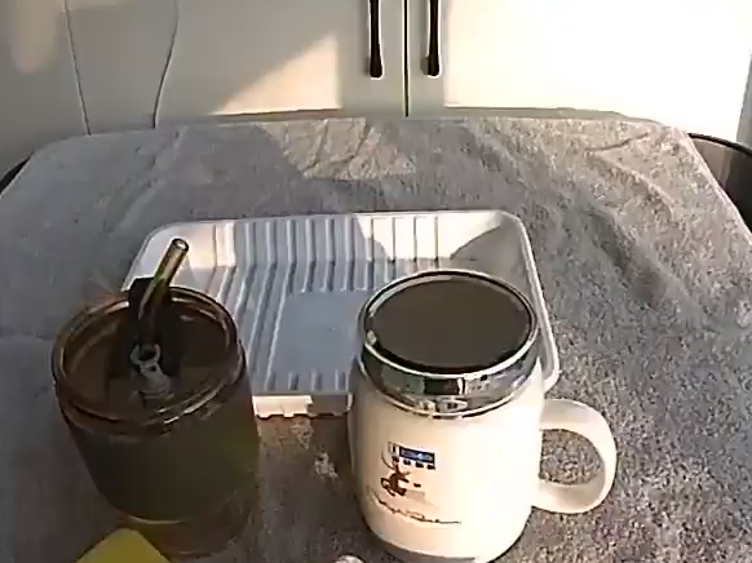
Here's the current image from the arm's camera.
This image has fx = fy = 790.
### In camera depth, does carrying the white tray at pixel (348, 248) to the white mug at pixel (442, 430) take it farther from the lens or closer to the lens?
Closer

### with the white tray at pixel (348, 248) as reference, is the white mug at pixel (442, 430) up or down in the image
Down

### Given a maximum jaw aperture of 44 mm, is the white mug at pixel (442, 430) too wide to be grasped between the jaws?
Yes

